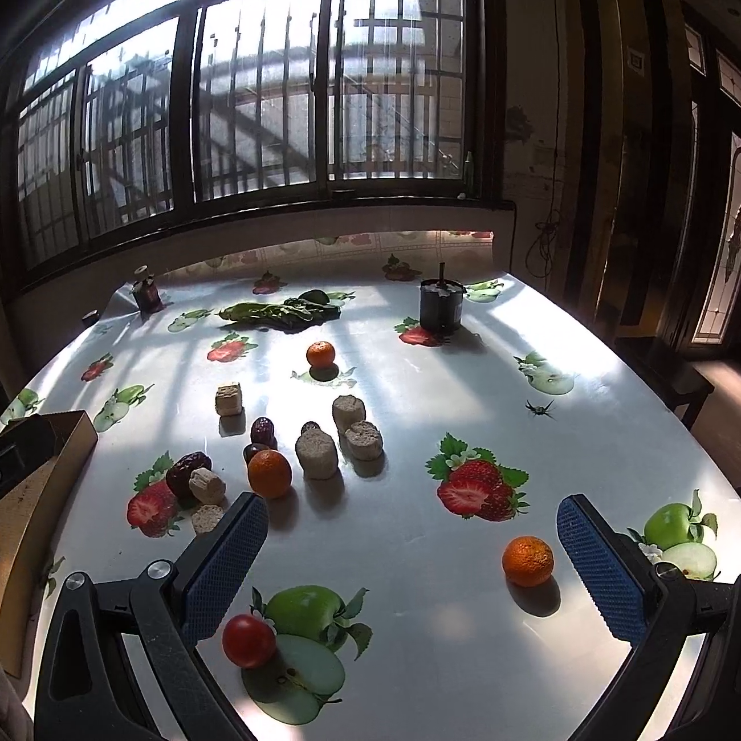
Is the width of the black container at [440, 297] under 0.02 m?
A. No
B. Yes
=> A. No
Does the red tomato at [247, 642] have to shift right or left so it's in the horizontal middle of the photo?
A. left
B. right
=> B. right
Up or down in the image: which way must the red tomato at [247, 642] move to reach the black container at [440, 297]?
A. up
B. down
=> A. up
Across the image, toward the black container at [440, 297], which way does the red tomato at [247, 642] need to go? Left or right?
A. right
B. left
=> A. right
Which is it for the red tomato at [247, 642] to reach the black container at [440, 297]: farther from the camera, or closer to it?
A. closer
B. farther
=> B. farther
